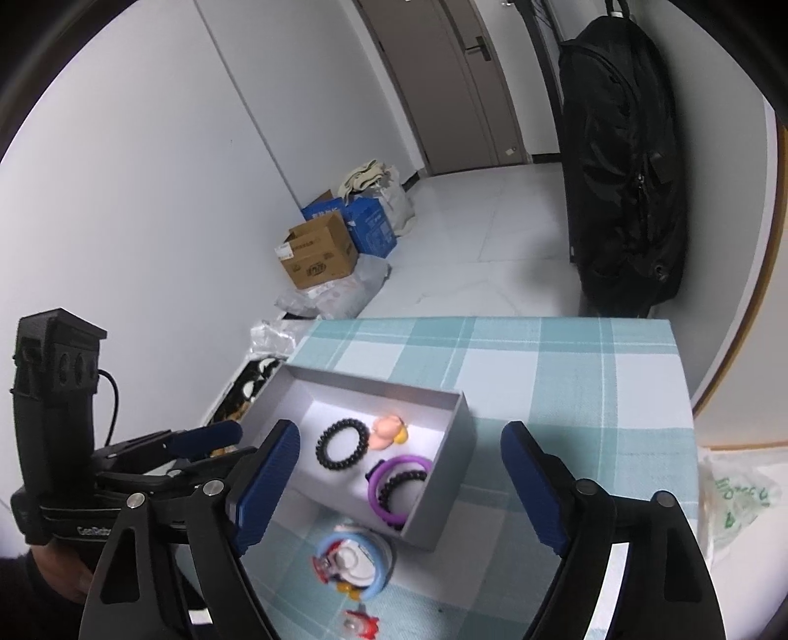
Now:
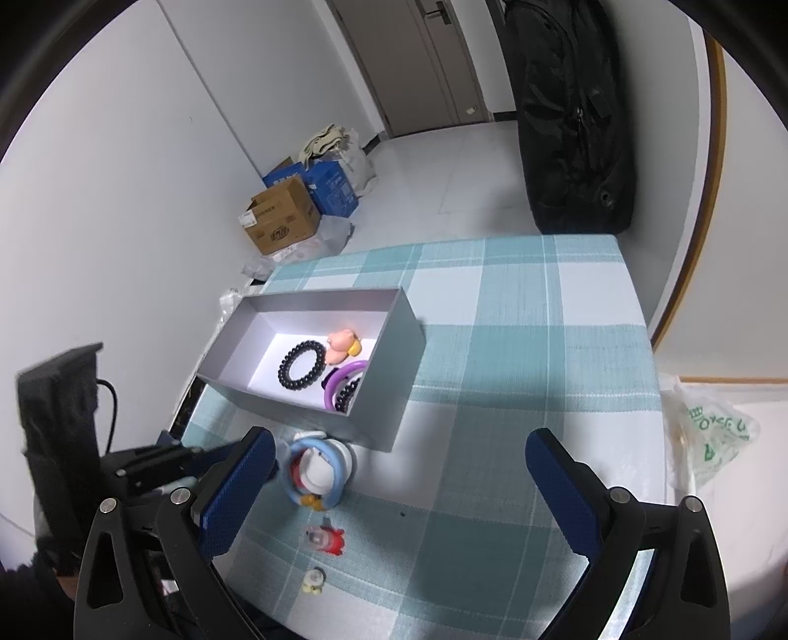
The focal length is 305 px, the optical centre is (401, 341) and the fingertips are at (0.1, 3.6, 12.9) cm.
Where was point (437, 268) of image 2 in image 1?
[490, 349]
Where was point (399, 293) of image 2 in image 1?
[460, 399]
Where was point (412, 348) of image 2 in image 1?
[464, 447]
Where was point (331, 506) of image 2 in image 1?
[368, 597]
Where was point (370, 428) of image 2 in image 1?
[420, 539]
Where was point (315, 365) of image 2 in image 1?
[358, 449]
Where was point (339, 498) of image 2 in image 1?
[377, 592]
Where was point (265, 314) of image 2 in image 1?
[304, 382]
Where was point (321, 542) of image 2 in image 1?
[356, 629]
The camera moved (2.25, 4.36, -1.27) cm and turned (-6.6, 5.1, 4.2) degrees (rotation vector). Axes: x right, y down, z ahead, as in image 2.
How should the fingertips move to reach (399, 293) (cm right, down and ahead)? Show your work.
Same point in image 1: (460, 399)
Lens distortion: small
Without the rotation = (460, 399) rotated by (6.6, -5.1, -4.2) degrees = (434, 359)
Parallax in y = 359 − 293 = 66 px
Pixels from centre = 359 − 341 = 18 px
Depth = (focal length × move down − pixels from centre × move ahead) / parallax = (305 × 4.36 − 18 × (-1.27)) / 66 = (1329.8 − (-22.86)) / 66 = 1352.66 / 66 = 20.5 cm
Right of the camera = (x − centre x) × depth / focal length = (399 − 401) × 20.5 / 305 = -0.1 cm
Down from the camera = (y − centre y) × depth / focal length = (293 − 341) × 20.5 / 305 = -3.2 cm
From the fingertips = (right, down, depth) − fingertips = (-0.1, -3.2, 20.5) − (0.1, 3.6, 12.9) = (-0.2, -6.8, 7.6) cm
Between the fingers? no
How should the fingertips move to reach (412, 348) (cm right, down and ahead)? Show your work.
Same point in image 1: (464, 447)
Lens distortion: too large to triangulate
Depth ≈ 22.1 cm
Right of the camera = (x − centre x) × depth / focal length = (412 − 401) × 22.1 / 305 = 0.8 cm
Down from the camera = (y − centre y) × depth / focal length = (348 − 341) × 22.1 / 305 = 0.5 cm
From the fingertips = (right, down, depth) − fingertips = (0.8, 0.5, 22.1) − (0.1, 3.6, 12.9) = (0.7, -3.1, 9.2) cm
Between the fingers? no
